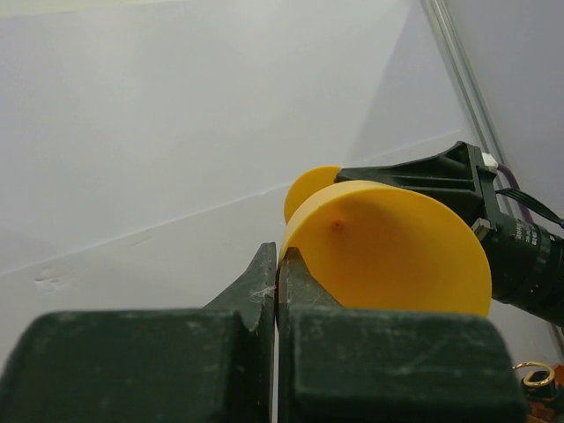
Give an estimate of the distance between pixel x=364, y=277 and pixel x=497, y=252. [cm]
10.5 centimeters.
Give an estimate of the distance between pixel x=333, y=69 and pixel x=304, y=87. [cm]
7.6 centimeters.
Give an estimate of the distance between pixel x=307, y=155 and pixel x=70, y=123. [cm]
36.6 centimeters.
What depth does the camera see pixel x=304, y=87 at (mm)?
619 millimeters.
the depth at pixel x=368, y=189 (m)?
0.146 meters.
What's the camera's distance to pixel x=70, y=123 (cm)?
49.1 centimeters.
